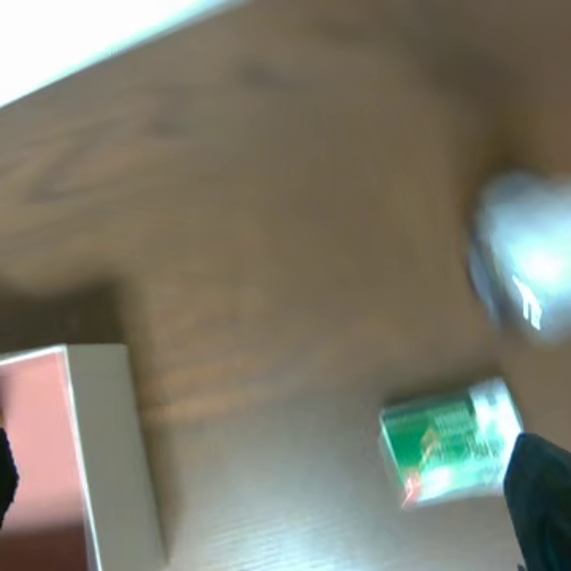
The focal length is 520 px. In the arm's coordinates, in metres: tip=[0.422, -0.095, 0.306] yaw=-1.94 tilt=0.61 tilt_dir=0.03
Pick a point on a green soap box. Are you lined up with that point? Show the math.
Green soap box: pixel (449, 435)
Going straight down, the gripper lands at: (360, 379)
Gap right in the picture ≈ 0.061 m
Gap up in the picture ≈ -0.035 m
Picture right, in the arm's axes = (cos(yaw), sin(yaw)) = (cos(-1.94), sin(-1.94)) = (-0.361, -0.933)
Picture up, in the arm's axes = (-sin(yaw), cos(yaw)) = (0.933, -0.361)
Move = gap right × picture right + gap up × picture up = 0.061 × (-0.361, -0.933) + (-0.035) × (0.933, -0.361) = (-0.055, -0.044) m
Goal = tip + move = (0.422, -0.095) + (-0.055, -0.044) = (0.367, -0.139) m
Length of the move = √((-0.055)² + (-0.044)²) = 0.070 m
Lined up (within 0.02 m)? 0.070 ≥ 0.02, so no
